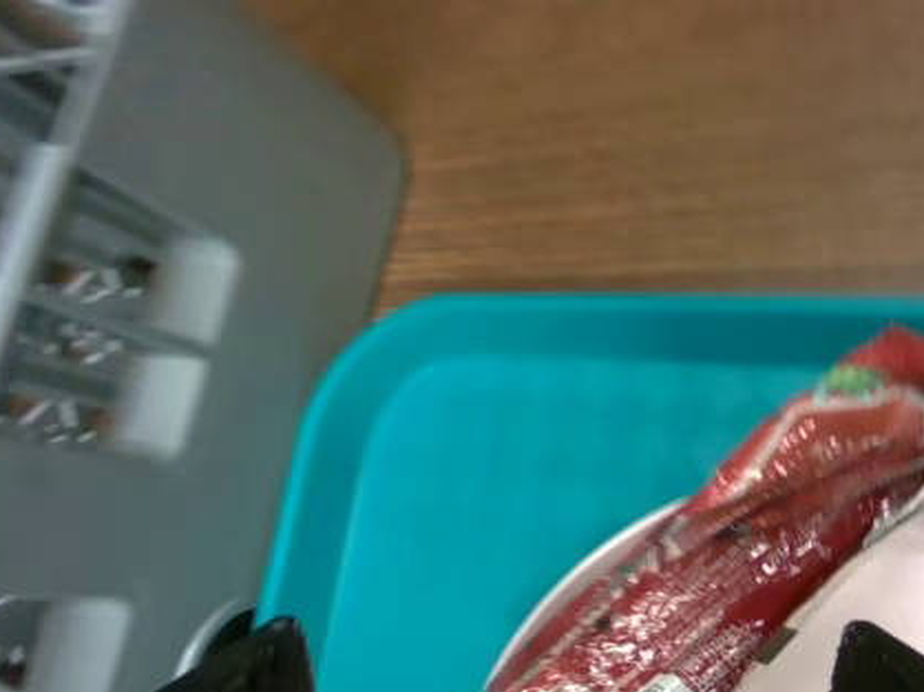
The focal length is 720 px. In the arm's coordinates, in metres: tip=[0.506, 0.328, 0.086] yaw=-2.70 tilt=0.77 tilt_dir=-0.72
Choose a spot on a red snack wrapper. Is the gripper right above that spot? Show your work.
Red snack wrapper: at (615, 684)
Going straight down, the gripper lands at: (653, 638)
Gap right in the image ≈ -0.007 m
Gap up in the image ≈ -0.009 m
Image right, in the arm's axes = (cos(yaw), sin(yaw)) = (cos(-2.70), sin(-2.70)) = (-0.904, -0.427)
Image up, in the arm's axes = (-sin(yaw), cos(yaw)) = (0.427, -0.904)
Move = gap right × image right + gap up × image up = -0.007 × (-0.904, -0.427) + (-0.009) × (0.427, -0.904) = (0.002, 0.011) m
Target = tip + move = (0.506, 0.328) + (0.002, 0.011) = (0.508, 0.339) m
Length of the move = √(0.002² + 0.011²) = 0.011 m
Lined up (within 0.02 m)? 0.011 < 0.02, so yes
